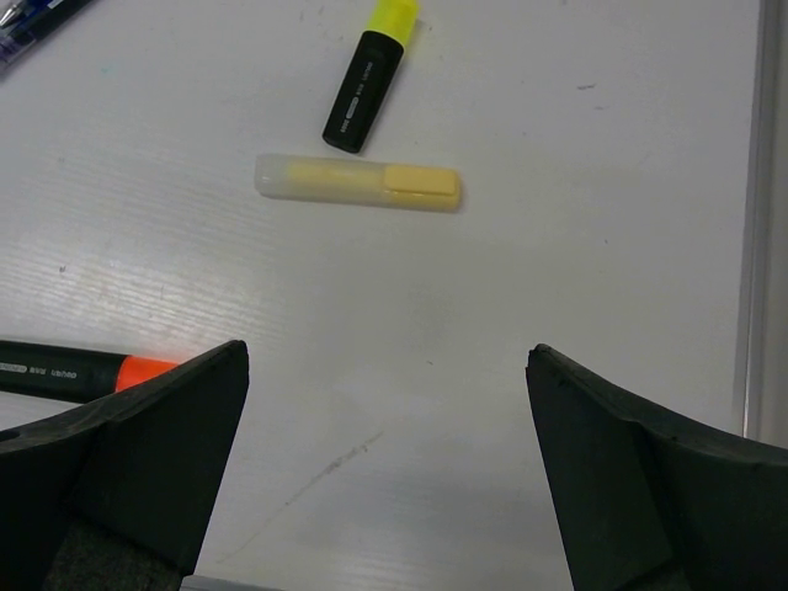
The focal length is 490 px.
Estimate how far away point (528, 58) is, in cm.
31.7
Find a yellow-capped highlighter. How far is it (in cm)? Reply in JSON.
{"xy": [283, 177], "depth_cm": 27.6}
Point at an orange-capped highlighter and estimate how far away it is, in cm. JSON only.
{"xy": [78, 376], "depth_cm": 23.8}
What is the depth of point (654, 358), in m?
0.294
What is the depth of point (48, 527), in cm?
6.7
